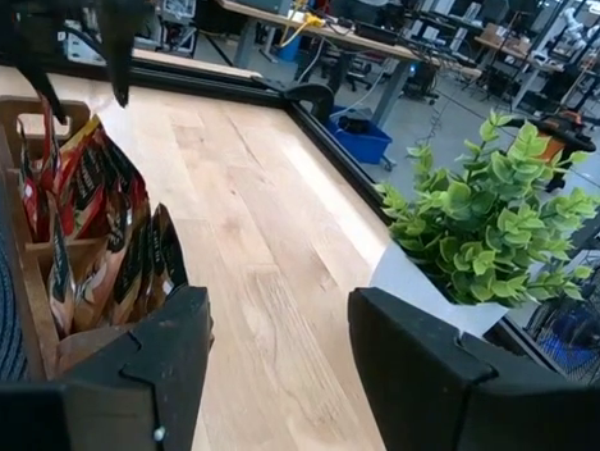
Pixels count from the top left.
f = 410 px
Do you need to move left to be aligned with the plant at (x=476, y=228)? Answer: no
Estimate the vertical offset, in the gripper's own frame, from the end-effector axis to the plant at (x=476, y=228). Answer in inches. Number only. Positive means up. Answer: -1.2
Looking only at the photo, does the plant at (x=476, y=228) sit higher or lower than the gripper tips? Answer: higher
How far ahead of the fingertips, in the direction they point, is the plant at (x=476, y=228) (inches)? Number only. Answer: 4.9
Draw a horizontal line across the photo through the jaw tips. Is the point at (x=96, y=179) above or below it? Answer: above
